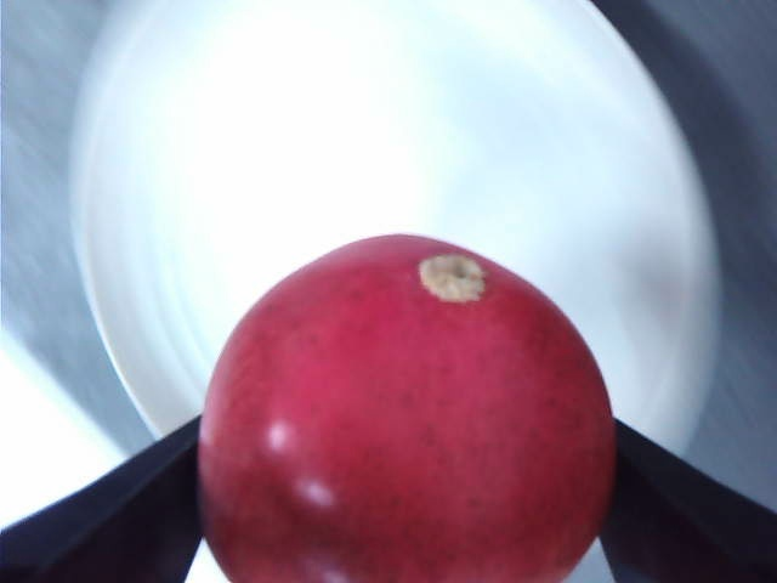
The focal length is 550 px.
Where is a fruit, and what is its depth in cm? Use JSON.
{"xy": [408, 425], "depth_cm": 7.4}
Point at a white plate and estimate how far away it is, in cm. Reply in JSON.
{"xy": [257, 136], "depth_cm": 19.7}
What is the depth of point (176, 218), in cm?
21.0
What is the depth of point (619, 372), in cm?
18.0
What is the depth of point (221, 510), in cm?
8.2
